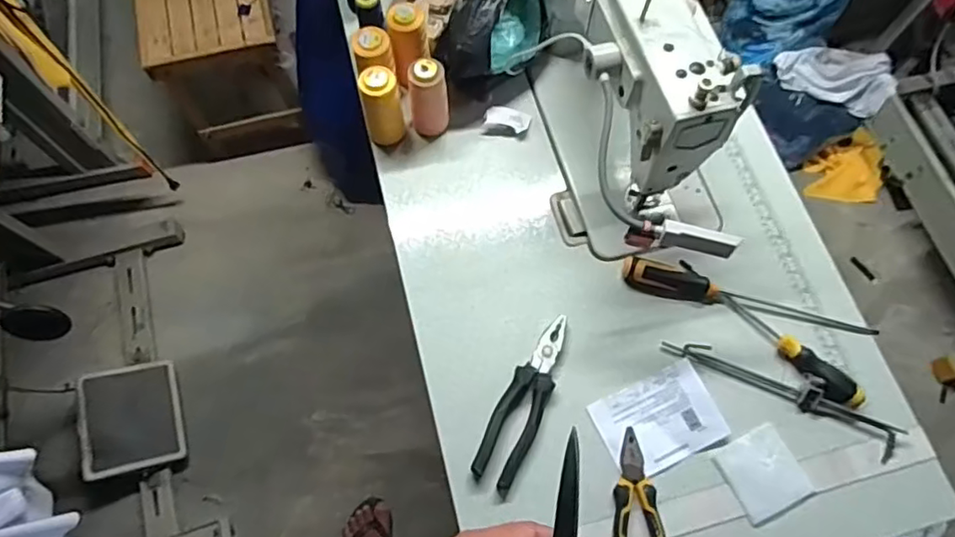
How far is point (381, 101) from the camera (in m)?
0.724
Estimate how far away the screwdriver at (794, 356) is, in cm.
68.5
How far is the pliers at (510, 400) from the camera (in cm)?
67.2
